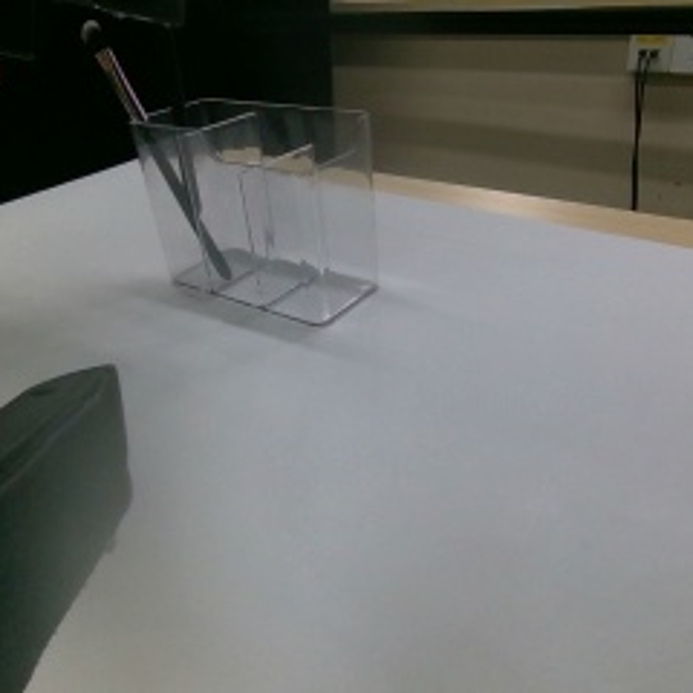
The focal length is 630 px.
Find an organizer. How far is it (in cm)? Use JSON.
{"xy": [255, 166], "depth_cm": 30.5}
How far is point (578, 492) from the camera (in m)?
0.226
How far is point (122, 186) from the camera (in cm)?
58.7
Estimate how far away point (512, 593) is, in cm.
19.2
